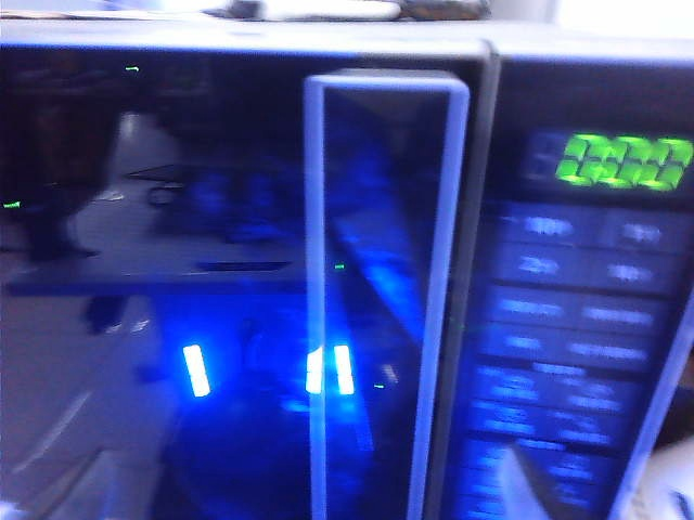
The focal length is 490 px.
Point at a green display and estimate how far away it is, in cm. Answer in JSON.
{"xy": [618, 163], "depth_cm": 14.8}
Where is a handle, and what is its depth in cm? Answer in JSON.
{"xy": [433, 295], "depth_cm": 14.1}
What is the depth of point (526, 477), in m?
0.080
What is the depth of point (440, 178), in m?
0.125
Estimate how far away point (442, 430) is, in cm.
20.2
